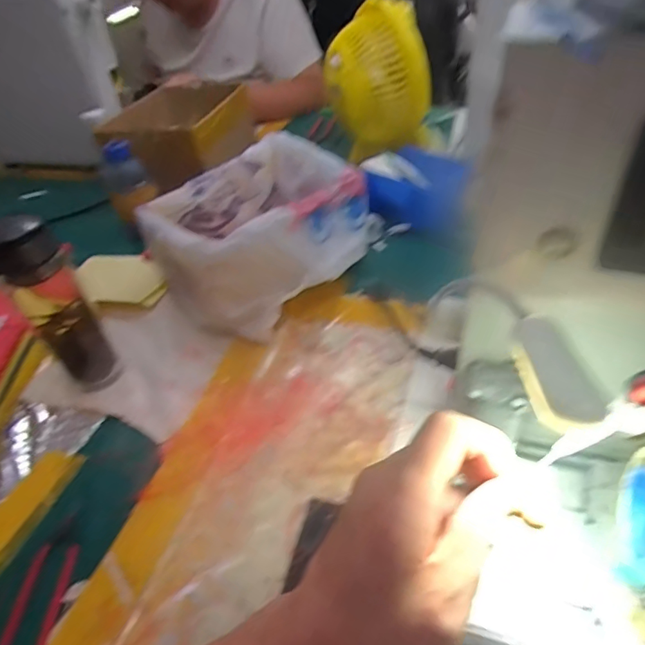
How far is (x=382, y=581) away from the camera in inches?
7.94

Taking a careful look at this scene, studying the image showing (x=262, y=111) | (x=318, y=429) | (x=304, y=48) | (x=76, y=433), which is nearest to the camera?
(x=318, y=429)

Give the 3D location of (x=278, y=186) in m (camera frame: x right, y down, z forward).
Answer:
(-0.073, -0.224, 0.774)

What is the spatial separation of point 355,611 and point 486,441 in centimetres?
10.0

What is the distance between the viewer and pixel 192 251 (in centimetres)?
53.4

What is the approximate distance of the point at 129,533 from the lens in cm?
41.9

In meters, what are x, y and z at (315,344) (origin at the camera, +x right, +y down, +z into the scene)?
(-0.009, 0.027, 0.576)

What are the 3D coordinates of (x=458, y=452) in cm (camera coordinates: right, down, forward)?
(6.6, 6.3, 22.7)

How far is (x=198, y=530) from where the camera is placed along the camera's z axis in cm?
41.7

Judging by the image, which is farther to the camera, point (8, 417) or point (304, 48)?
point (304, 48)

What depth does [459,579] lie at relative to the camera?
0.681 feet

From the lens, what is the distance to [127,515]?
1.426ft

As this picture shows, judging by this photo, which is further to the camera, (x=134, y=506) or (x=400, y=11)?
(x=400, y=11)

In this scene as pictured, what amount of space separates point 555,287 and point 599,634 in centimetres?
22.7

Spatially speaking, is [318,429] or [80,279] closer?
[318,429]

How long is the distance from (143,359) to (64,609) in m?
0.28

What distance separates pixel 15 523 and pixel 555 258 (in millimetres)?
530

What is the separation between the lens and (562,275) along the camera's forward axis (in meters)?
0.28

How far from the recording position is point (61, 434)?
53.6 cm

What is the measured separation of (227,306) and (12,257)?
8.80 inches

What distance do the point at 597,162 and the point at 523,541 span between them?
26.8 cm

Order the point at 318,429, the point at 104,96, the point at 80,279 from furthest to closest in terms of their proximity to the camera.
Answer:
the point at 104,96
the point at 80,279
the point at 318,429

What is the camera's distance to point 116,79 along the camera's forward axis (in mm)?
1270
